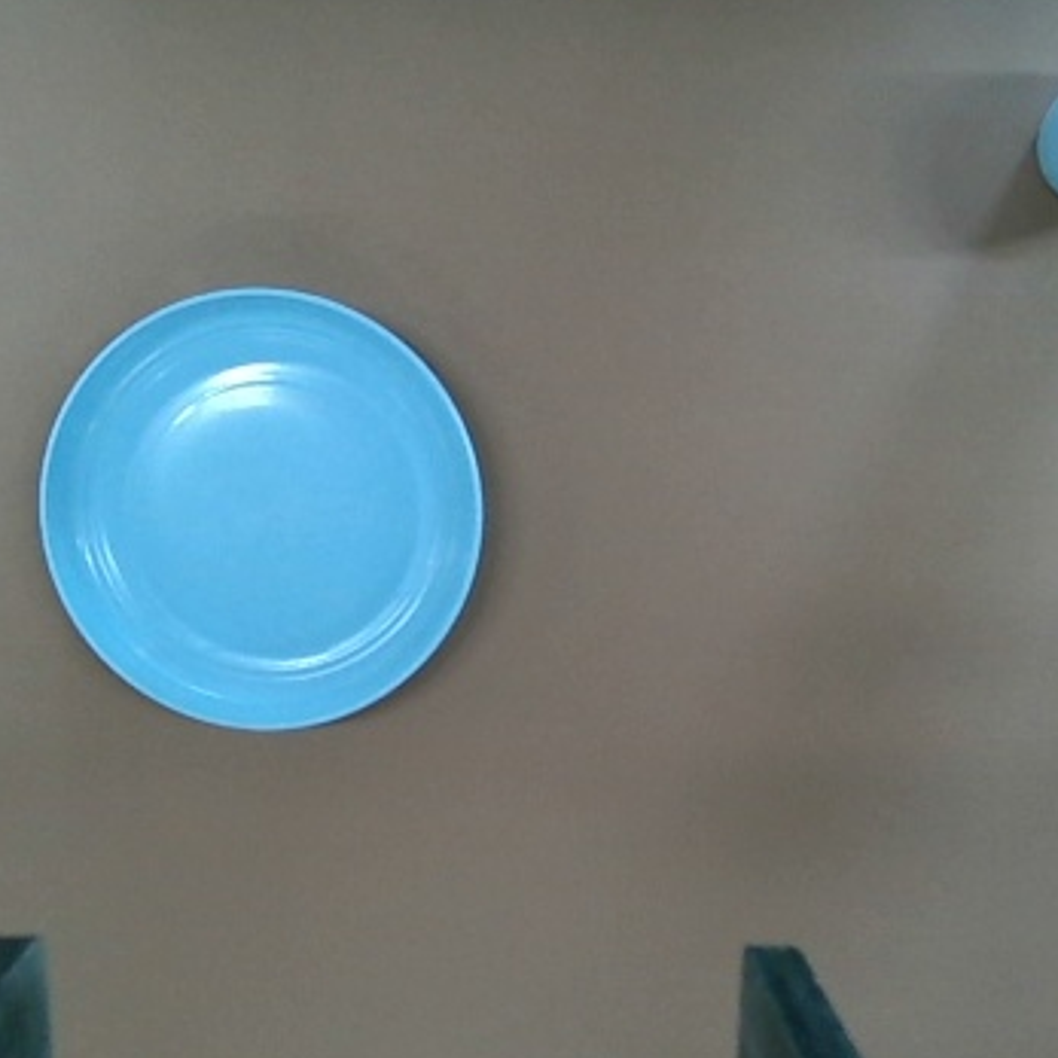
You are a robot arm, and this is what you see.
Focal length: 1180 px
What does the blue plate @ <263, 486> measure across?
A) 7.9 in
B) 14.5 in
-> A
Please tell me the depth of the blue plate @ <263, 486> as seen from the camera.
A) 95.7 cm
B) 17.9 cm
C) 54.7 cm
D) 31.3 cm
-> C
